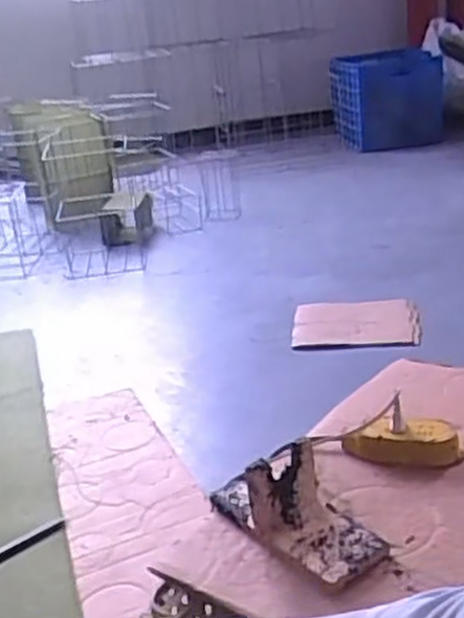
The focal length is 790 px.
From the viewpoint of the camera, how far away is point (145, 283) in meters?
2.46

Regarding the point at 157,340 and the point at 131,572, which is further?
the point at 157,340

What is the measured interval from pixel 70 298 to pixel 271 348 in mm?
743

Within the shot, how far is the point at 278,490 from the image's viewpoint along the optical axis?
2.642ft

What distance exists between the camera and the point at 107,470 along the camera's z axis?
155.2 centimetres

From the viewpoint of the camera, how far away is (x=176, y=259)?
261.1 cm

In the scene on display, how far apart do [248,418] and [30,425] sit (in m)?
0.48

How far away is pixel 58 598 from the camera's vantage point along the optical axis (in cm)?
120.2

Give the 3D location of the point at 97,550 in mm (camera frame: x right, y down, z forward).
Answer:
(-225, 407, 1320)

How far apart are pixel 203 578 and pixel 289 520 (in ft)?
0.35

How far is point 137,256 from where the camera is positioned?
8.835 feet

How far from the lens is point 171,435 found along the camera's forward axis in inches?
64.83

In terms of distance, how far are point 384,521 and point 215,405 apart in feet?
3.26

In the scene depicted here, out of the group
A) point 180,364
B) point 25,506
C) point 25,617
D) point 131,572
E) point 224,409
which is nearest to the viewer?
point 25,617

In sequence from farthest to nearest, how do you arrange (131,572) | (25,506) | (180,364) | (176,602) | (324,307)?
(324,307)
(180,364)
(25,506)
(131,572)
(176,602)

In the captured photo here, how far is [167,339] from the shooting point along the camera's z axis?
2.04m

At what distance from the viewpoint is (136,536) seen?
1344mm

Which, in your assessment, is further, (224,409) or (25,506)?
(224,409)

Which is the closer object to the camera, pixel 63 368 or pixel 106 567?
pixel 106 567

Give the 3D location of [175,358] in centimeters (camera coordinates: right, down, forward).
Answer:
(-14.1, 12.4, 196.5)

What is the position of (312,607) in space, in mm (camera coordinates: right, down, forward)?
(74, 275, 718)

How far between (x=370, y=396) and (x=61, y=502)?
0.69 metres

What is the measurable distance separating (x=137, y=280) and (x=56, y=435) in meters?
0.89
